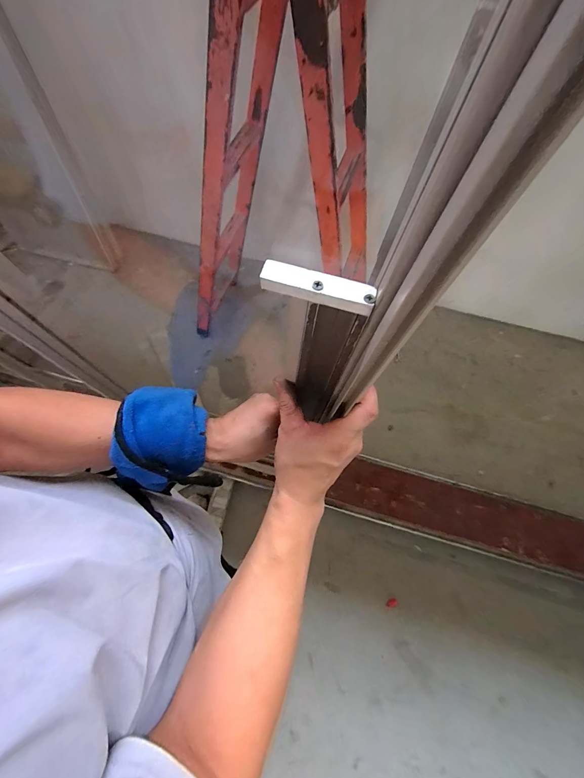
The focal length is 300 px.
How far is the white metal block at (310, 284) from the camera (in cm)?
18.3
